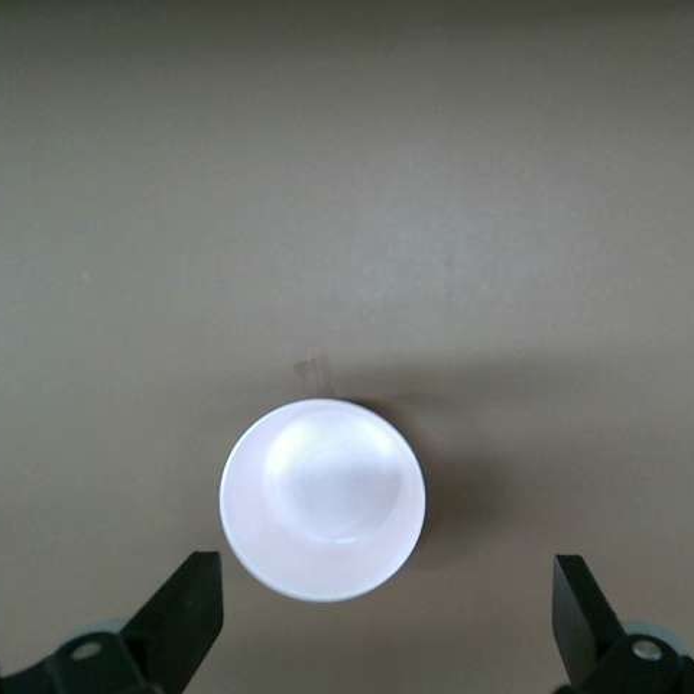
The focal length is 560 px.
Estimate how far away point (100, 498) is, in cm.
36.5
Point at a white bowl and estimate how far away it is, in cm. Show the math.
Location: (323, 483)
Opposite edges: (220, 500), (424, 500)
Span in the image = 424 - 220 = 204 px
Physical span ≈ 12.1 cm
Depth = focal length * physical span / span in the image = 560 * 12.1 / 204 = 33.2 cm
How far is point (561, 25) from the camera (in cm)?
34.7
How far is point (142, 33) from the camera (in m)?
0.347
